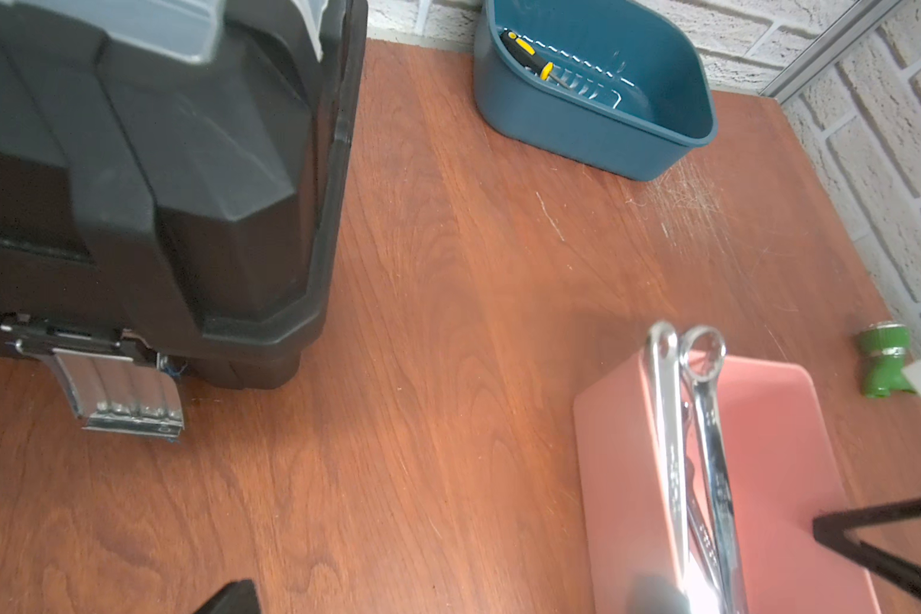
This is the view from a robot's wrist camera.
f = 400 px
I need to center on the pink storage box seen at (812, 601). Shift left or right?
right
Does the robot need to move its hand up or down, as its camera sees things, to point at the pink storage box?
down
